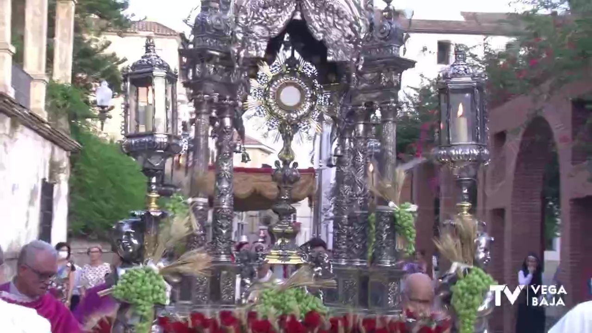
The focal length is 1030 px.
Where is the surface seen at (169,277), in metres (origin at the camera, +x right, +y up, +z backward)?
(-1.07, -0.94, -8.72)

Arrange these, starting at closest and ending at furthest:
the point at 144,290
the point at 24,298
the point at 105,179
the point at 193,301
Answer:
the point at 24,298
the point at 144,290
the point at 193,301
the point at 105,179

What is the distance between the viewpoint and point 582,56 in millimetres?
15375

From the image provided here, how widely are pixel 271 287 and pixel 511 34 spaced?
35.8ft

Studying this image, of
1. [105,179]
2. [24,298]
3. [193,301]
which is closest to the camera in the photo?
[24,298]

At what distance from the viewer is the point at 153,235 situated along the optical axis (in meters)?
8.95

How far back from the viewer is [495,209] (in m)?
23.8

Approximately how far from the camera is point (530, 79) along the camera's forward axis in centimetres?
1758

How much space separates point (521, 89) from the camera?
1800 centimetres

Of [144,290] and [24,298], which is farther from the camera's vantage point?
[144,290]

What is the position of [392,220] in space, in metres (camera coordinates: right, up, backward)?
(1.09, -0.61, -11.60)

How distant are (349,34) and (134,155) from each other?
3.40m

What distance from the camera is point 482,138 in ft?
33.4

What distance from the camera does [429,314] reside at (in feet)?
23.6

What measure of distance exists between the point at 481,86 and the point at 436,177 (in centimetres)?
1699

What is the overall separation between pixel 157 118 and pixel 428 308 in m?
4.37

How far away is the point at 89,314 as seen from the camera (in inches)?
344

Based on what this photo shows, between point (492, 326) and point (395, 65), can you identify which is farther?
point (492, 326)

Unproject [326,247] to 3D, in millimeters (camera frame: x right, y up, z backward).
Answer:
(392, -1044, -13344)

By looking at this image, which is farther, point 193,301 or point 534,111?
point 534,111

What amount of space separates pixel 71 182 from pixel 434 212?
10.7 metres

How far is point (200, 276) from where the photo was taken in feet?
37.3

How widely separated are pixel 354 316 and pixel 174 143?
3343mm
